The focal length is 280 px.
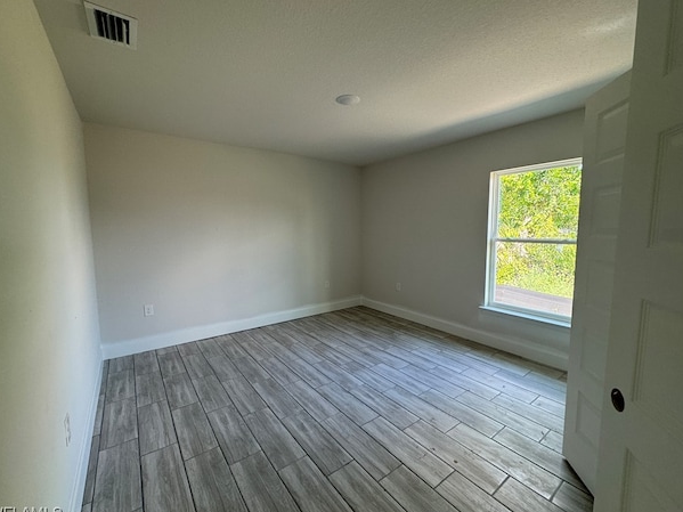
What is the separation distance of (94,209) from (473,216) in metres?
4.01

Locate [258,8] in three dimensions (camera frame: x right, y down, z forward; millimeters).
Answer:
(-391, -1160, 1326)

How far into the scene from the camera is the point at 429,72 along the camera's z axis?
1878 millimetres

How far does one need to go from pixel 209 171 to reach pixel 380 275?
9.34ft

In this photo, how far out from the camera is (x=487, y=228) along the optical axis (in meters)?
3.21

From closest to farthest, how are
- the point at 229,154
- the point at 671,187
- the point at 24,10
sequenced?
the point at 671,187 → the point at 24,10 → the point at 229,154

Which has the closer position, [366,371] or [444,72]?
[444,72]

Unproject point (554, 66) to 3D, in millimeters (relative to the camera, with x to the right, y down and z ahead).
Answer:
(1361, -1209, 1821)

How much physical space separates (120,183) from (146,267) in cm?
90

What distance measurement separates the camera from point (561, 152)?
263 centimetres

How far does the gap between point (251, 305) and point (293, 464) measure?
2441mm

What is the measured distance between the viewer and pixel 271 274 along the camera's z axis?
3965 millimetres

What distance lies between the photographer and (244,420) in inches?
79.0

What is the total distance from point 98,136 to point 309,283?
116 inches

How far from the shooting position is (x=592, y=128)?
1.45m

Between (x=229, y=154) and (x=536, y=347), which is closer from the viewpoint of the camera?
(x=536, y=347)

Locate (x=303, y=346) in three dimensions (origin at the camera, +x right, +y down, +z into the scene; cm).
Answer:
(-43, 103, 325)

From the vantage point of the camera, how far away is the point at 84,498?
1417 mm

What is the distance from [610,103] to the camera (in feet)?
4.30

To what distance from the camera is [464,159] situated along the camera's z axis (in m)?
3.35

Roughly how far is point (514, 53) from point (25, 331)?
8.74 feet

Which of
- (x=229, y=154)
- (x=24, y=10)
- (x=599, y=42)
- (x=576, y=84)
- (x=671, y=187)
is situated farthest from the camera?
(x=229, y=154)
